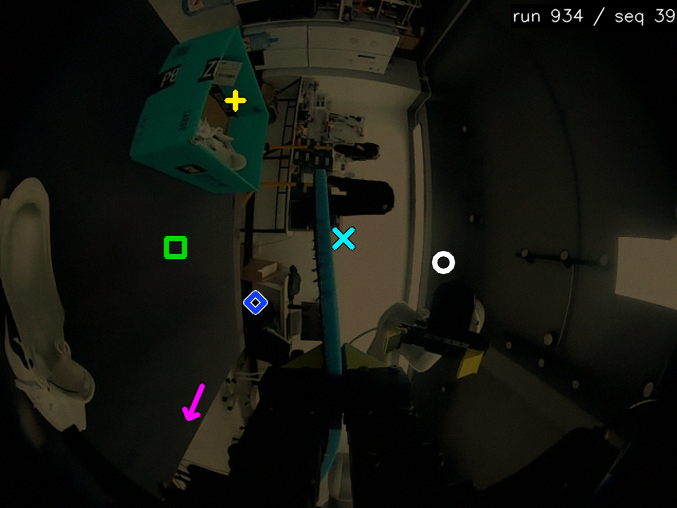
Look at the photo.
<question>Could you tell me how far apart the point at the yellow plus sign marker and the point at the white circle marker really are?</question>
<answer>3.3 meters.</answer>
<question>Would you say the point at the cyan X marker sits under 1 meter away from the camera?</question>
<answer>Nope.</answer>
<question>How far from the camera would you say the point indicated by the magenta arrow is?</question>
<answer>0.4 meters.</answer>
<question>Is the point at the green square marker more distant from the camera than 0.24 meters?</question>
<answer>Yep.</answer>
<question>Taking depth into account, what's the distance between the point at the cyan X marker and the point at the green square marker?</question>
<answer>2.9 meters.</answer>
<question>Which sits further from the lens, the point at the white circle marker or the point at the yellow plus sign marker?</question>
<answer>The point at the white circle marker.</answer>
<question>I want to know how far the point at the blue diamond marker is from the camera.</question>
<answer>3.2 meters.</answer>
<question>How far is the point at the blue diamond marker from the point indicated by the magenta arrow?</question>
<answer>2.9 meters.</answer>
